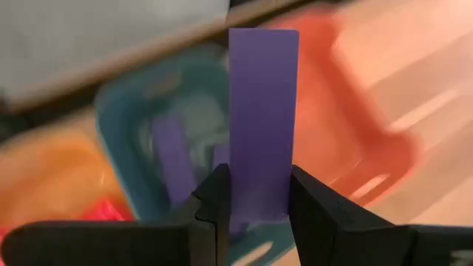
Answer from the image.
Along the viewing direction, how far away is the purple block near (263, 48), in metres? 0.086 metres or so.
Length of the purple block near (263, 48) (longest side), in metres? Roughly 0.073 metres.
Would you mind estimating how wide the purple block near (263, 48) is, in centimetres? Just about 2.4 centimetres.
